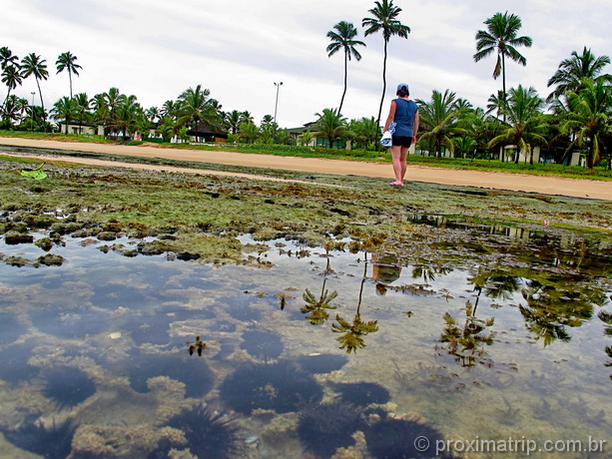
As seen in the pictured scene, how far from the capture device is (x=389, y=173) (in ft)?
67.9

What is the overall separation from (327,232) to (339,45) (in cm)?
5253

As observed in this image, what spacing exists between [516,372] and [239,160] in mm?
25942

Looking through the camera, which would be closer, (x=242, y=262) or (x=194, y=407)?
(x=194, y=407)

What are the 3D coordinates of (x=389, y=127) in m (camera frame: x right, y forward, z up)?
(1.45, 8.50, 1.77)

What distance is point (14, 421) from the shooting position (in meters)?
1.09

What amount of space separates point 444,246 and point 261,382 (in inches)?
100

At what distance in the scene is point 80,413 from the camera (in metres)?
1.14

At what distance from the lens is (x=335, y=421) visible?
1.17 meters

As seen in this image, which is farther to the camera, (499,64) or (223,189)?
(499,64)

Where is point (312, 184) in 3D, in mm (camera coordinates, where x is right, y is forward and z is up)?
(139, 9731, 900)

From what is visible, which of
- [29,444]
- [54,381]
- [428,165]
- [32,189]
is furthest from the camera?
[428,165]

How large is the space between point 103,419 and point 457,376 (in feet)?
3.15

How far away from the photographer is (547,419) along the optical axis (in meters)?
1.24

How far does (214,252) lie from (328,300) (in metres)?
0.98

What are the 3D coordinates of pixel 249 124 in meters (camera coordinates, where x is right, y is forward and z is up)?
(-8.15, 70.55, 15.10)

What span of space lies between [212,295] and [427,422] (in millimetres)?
1103

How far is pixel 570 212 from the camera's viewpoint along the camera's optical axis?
7.54 metres

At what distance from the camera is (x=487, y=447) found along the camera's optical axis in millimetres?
1124

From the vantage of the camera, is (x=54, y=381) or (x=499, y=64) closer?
(x=54, y=381)

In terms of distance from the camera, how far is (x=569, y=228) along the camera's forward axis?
5442mm

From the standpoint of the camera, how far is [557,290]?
8.09 ft

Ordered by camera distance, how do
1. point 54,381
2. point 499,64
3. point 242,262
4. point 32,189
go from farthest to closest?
point 499,64, point 32,189, point 242,262, point 54,381
